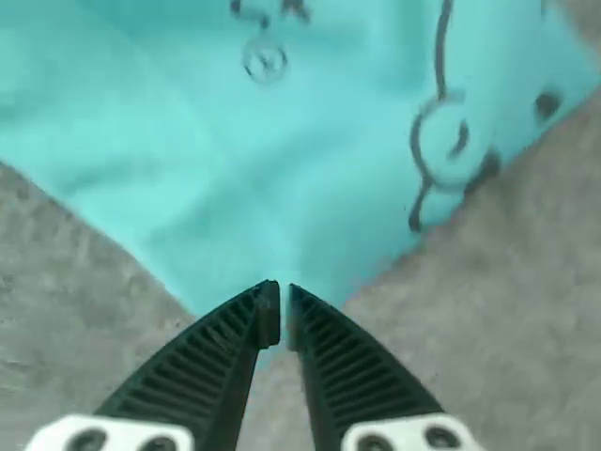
pixel (x=550, y=154) distance from lens - 15 centimeters
pixel (x=345, y=130) distance from lens - 14 centimeters
pixel (x=531, y=254) distance from lens - 16 centimeters
pixel (x=507, y=333) distance from lens - 18 centimeters
pixel (x=481, y=423) distance from lens - 21 centimeters
